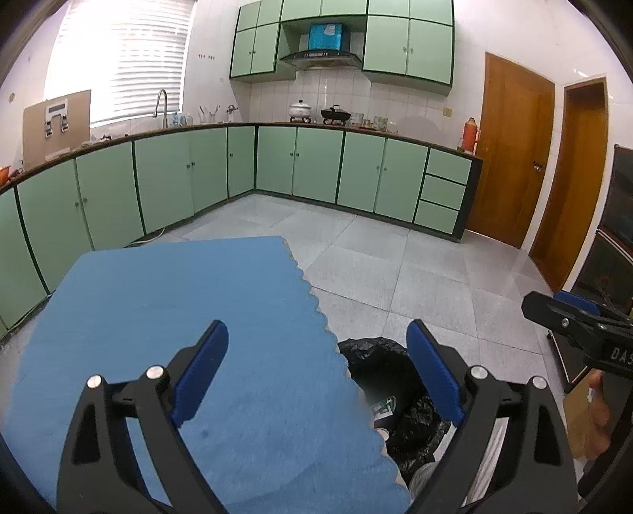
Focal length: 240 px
The range offset of the spot at <400, 422> beyond the spot at <263, 409> is 0.8 ft.
Measured from the camera, the spot at <401, 101> is 6.5 ft away.
The estimated distance from the spot at <408, 233> to the spot at <401, 101> is 4.6 ft.
